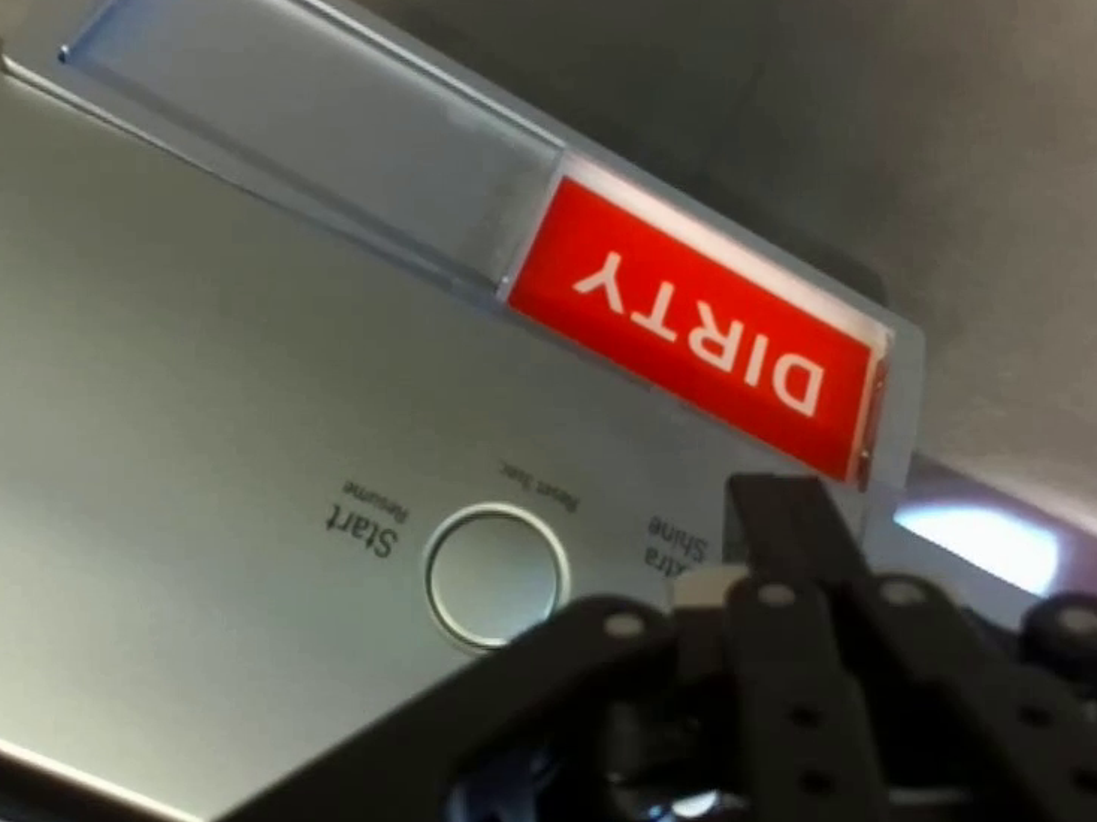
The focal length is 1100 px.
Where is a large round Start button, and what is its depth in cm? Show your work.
Pixel: (495, 558)
Edge pixels: (432, 608), (553, 533)
Size in the image = √((553 - 432)² + (608 - 533)²) = 142 px
True size ≈ 2.3 cm
Distance from the camera = focal length · true size / size in the image = 1100 · 2.3 / 142 = 17.8 cm
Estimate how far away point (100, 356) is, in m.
0.163
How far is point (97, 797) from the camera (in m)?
0.147
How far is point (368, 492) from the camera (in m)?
0.169
